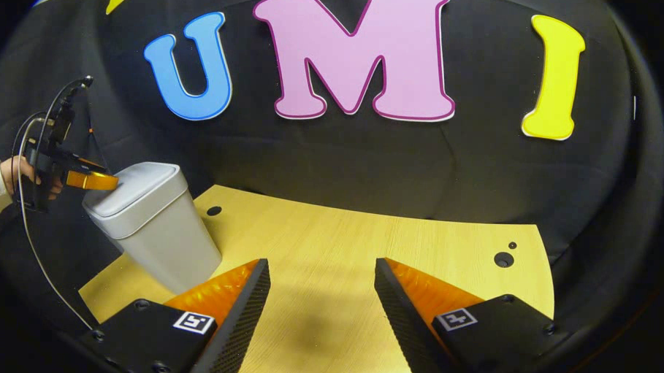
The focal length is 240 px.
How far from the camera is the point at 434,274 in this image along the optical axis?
0.439m

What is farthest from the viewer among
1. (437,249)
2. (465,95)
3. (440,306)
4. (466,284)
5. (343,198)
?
(343,198)

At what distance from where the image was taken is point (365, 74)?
0.357 metres

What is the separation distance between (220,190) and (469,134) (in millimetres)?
822

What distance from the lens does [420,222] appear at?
58.4cm

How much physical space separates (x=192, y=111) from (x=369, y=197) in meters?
0.563

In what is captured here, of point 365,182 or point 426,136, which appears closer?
point 426,136

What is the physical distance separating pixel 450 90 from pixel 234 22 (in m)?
0.452

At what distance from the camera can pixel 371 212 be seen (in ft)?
2.099

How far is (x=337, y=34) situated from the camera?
0.317m

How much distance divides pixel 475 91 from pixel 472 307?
379 mm

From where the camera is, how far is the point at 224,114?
53.4 cm

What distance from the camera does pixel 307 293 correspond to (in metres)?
0.435

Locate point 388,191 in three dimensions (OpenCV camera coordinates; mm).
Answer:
(136, 15, 555)

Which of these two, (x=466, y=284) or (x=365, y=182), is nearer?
(x=466, y=284)

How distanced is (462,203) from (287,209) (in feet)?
1.600

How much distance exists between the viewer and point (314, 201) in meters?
0.691

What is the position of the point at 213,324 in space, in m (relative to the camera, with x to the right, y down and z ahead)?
(-0.044, 0.063, 0.068)

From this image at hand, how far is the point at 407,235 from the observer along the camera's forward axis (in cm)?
55.4

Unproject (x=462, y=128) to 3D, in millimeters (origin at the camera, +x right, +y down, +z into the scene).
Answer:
(240, -113, 366)

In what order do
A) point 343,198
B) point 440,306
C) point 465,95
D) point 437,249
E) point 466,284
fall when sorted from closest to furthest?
point 440,306, point 465,95, point 466,284, point 437,249, point 343,198

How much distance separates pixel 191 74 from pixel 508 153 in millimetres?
766

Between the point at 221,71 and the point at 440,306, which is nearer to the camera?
the point at 440,306
